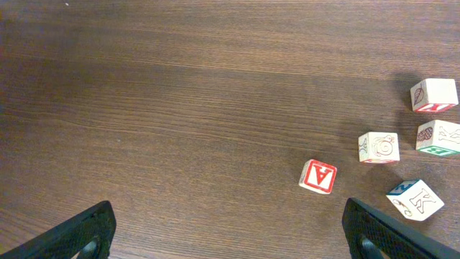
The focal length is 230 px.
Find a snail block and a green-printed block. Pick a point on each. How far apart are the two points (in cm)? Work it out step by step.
Snail block: at (379, 147), depth ≈ 25.8 cm
Green-printed block: at (438, 138), depth ≈ 25.4 cm
Gap in the image plane ≈ 6.3 cm
Depth gap = 25.8 - 25.4 = 0.4 cm
Total distance = √(gap in the image plane² + depth gap²) = √(6.3² + 0.4²) = 6.3 cm
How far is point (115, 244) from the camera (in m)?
0.290
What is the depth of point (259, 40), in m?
0.349
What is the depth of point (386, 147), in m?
0.257
